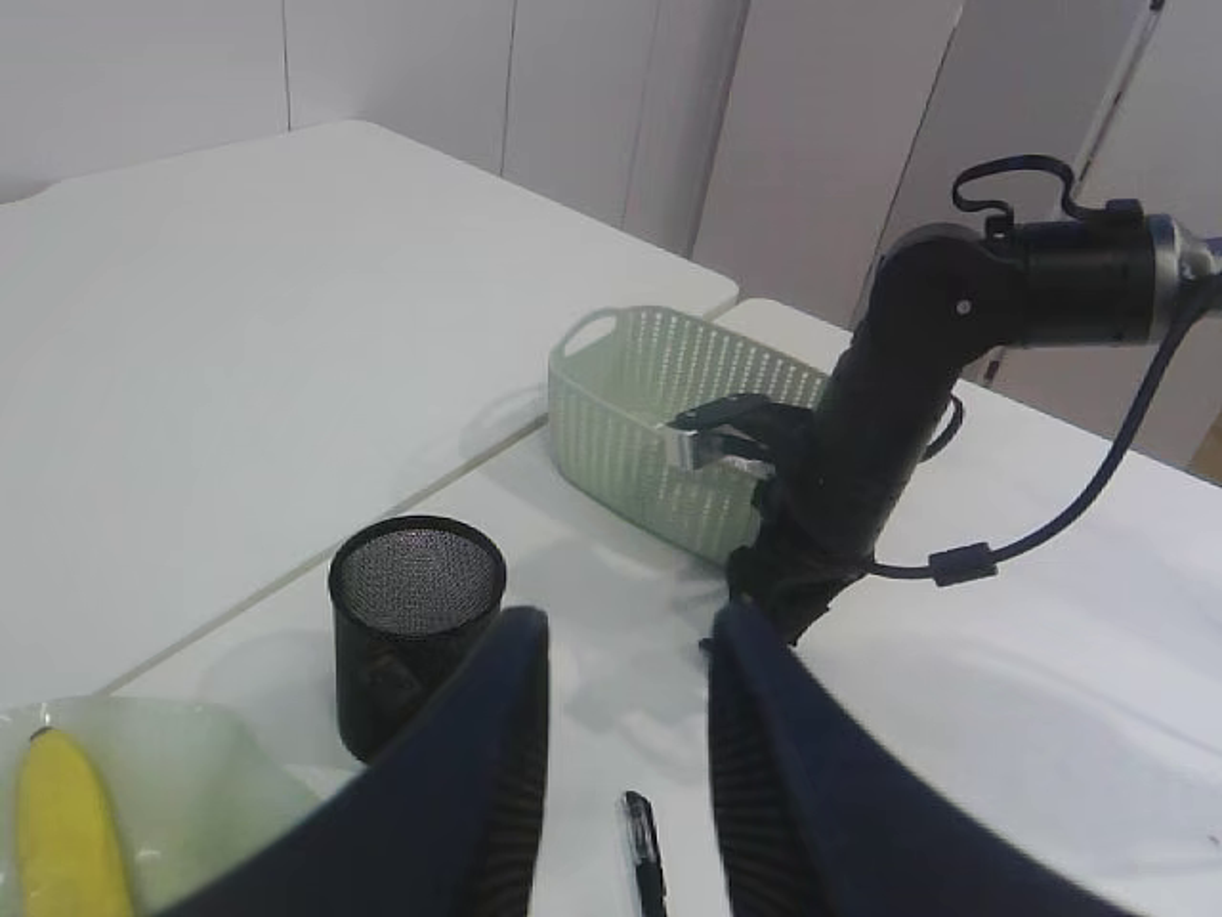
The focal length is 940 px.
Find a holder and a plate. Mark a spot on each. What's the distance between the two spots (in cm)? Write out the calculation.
Holder: at (415, 619), depth ≈ 45.8 cm
Plate: at (212, 824), depth ≈ 42.1 cm
Difference in the image plane ≈ 11.6 cm
Depth difference = 45.8 − 42.1 = 3.7 cm
Distance = √(difference in the image plane² + depth difference²) = √(11.6² + 3.7²) = 12.2 cm
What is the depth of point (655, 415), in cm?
76.4
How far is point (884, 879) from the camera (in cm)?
6.4
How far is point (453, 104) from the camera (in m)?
1.402
